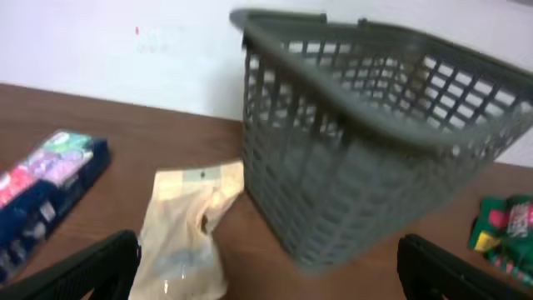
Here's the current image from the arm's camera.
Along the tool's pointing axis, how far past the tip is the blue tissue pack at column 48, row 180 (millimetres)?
Roughly 218 millimetres.

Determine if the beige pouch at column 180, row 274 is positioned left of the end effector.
Yep.

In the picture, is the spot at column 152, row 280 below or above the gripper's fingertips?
In the picture, the spot at column 152, row 280 is below the gripper's fingertips.

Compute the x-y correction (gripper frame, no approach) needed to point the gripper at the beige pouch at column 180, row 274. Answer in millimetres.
Move the gripper 97 millimetres left and 181 millimetres down.

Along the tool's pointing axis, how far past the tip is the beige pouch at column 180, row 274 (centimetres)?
About 13.5 centimetres along the axis.

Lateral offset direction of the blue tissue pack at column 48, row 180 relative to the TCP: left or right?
For the blue tissue pack at column 48, row 180, it's left.

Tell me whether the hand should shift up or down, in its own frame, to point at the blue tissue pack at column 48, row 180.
Shift down.

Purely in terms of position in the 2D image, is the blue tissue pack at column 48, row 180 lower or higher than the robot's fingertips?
The blue tissue pack at column 48, row 180 is higher in the 2D image.

